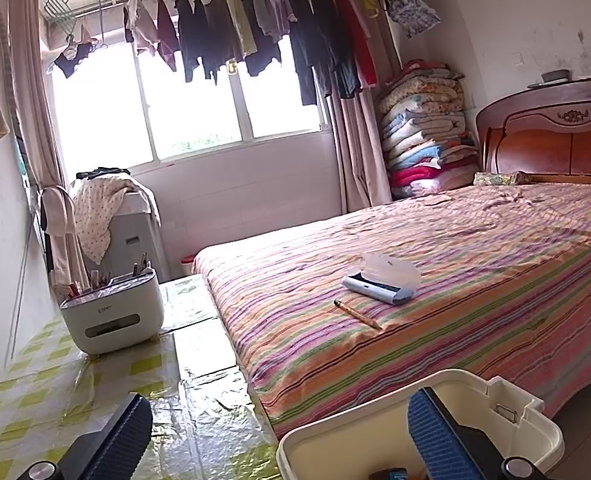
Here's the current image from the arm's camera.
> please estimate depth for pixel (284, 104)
312 cm
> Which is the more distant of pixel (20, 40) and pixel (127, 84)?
pixel (127, 84)
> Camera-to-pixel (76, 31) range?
192 cm
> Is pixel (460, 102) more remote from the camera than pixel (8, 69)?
yep
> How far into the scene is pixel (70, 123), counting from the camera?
248 cm
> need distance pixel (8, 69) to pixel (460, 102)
307 cm
